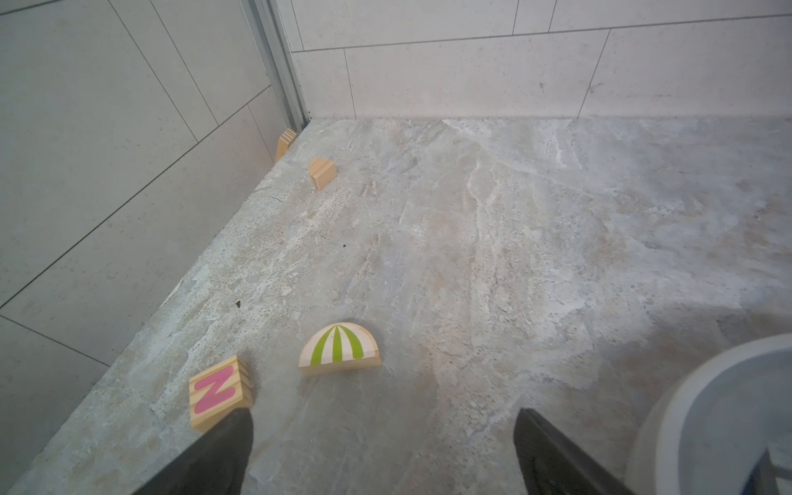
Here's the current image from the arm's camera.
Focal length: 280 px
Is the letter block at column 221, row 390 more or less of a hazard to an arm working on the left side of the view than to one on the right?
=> more
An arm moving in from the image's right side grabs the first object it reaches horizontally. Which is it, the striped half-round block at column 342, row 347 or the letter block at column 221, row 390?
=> the striped half-round block
